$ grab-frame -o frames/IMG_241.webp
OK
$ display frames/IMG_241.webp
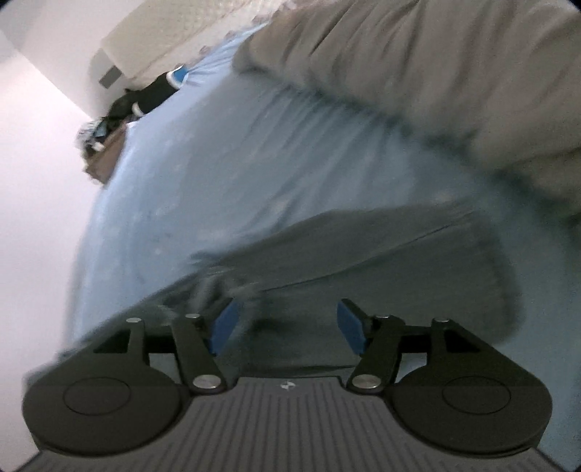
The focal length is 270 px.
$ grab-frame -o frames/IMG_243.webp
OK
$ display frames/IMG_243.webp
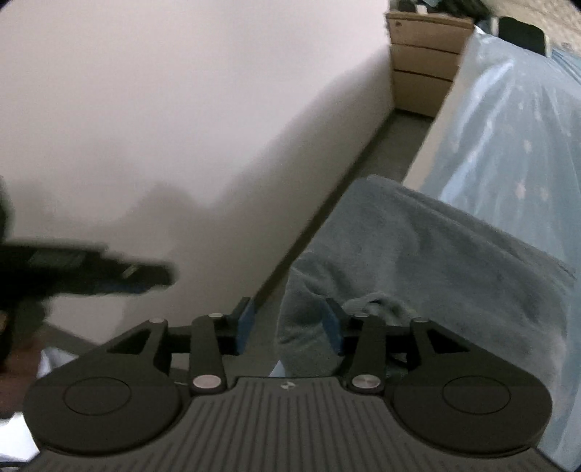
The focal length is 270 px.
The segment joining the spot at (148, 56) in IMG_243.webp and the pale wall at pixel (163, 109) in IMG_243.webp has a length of 13 cm.
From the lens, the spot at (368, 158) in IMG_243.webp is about 117 cm away.
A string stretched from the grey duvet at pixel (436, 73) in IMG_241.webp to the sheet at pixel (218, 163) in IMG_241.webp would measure 45 cm.
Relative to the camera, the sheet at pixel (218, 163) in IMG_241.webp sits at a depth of 55 cm.
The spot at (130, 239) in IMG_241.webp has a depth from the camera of 61 cm.
